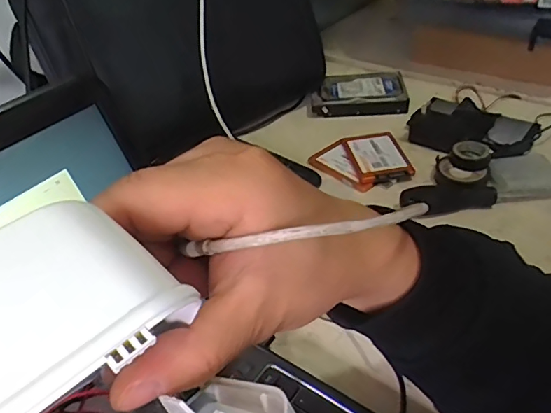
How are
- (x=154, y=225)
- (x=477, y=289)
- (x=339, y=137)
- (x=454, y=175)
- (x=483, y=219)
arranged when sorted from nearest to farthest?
(x=154, y=225) → (x=477, y=289) → (x=483, y=219) → (x=454, y=175) → (x=339, y=137)

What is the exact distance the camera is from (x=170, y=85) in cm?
59.4

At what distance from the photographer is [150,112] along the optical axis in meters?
0.603

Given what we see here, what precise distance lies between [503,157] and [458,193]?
7.1cm

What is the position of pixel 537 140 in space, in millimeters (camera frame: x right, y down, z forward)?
(308, -78, 574)

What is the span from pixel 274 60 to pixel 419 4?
0.763ft

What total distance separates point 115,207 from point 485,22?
25.29 inches

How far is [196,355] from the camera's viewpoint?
0.153 metres

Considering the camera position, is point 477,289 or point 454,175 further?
point 454,175

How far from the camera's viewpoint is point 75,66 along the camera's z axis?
543 millimetres

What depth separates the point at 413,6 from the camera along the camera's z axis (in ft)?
2.424

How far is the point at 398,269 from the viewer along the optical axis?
0.224 m

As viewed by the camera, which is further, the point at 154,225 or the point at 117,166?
the point at 117,166

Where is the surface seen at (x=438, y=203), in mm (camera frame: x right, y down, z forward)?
(184, -4, 550)

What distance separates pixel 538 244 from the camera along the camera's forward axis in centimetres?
48.4

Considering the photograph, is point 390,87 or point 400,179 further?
point 390,87

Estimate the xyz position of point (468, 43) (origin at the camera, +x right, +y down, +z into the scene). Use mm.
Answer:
(301, -255, 760)

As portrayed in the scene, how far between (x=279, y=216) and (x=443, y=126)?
50.8 centimetres

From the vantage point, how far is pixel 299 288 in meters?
0.178

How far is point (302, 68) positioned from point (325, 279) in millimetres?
581

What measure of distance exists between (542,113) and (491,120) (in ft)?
0.207

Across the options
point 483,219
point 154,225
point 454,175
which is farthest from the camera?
point 454,175

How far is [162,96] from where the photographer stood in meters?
0.597
